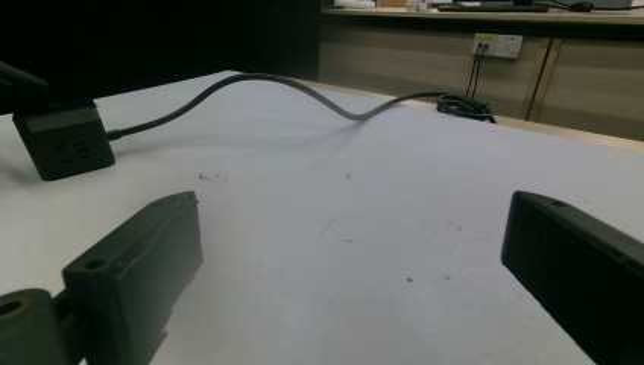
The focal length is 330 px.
> Which one is closer up, the black power-socket cube at x=64, y=142 or the coil at x=465, y=105?
[A] the coil [B] the black power-socket cube
[B]
> The spot at x=533, y=55 or the spot at x=216, y=314, farther from camera?
[A] the spot at x=216, y=314 [B] the spot at x=533, y=55
[B]
> how far away is the coil at x=465, y=105 from the black power-socket cube at x=64, y=142
[A] 16.3 centimetres [B] 80.1 centimetres [C] 47.1 centimetres [D] 27.7 centimetres
[C]
